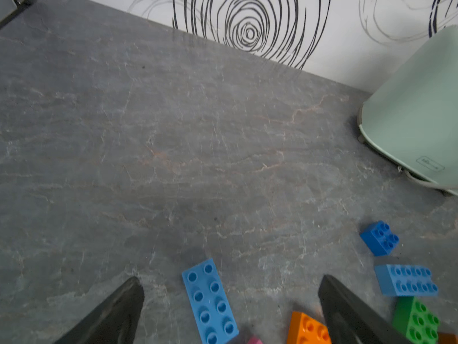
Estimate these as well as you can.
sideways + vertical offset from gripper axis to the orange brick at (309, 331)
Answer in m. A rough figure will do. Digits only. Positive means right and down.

[0.07, 0.12]

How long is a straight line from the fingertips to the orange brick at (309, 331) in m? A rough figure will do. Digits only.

0.14

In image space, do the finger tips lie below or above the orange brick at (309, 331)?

above

